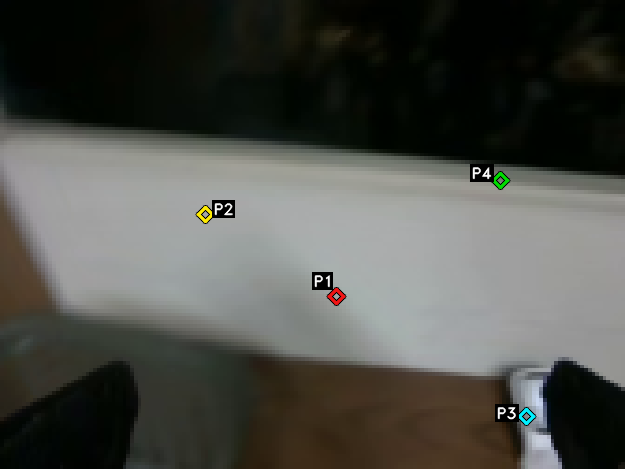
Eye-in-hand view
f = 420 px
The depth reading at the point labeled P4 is 20.4 inches.
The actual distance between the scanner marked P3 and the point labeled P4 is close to 13.6 inches.
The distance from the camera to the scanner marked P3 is 23.2 inches.
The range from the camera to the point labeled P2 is 23.5 inches.
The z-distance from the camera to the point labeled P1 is 25.6 inches.
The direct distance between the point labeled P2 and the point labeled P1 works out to 9.0 inches.
